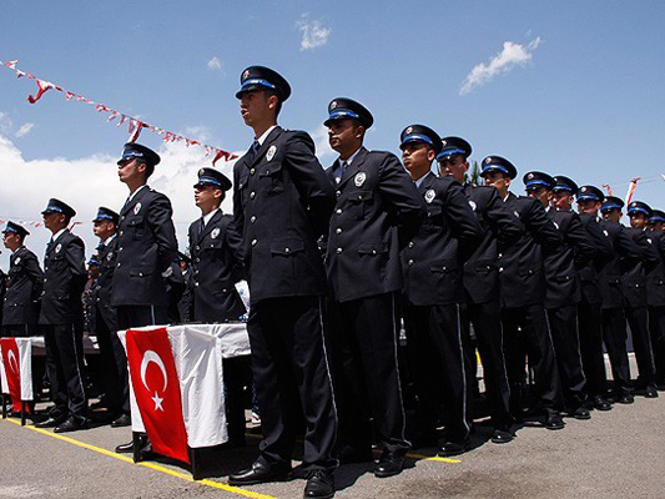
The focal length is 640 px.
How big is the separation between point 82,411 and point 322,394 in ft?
13.2

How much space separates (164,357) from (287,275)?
117cm

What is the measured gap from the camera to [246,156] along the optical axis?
433 cm

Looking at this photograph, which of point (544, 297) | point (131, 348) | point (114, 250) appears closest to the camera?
point (131, 348)

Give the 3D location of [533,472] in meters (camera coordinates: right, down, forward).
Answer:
(1.23, 1.37, 3.95)

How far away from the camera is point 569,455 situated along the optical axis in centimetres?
440

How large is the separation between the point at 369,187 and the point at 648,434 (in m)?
3.06

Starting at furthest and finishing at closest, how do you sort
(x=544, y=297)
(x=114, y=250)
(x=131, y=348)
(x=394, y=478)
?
(x=114, y=250)
(x=544, y=297)
(x=131, y=348)
(x=394, y=478)

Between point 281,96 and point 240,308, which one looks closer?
point 281,96

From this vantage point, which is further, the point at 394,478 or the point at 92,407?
the point at 92,407

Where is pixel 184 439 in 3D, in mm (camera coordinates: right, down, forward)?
(-994, 1273, 4254)

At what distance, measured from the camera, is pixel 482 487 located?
11.9 ft

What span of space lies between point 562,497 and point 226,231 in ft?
13.0

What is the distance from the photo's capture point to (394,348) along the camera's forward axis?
13.9 feet

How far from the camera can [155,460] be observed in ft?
16.0

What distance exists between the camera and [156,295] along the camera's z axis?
226 inches

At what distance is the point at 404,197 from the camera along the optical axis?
4357mm

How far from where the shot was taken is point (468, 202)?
514 cm

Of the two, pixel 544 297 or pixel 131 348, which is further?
pixel 544 297

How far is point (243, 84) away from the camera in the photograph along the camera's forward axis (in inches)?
170

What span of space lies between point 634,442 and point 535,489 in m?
1.76

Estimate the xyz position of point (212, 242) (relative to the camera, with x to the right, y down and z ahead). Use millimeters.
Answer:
(-1197, -69, 6355)

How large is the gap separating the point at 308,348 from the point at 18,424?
5065 mm
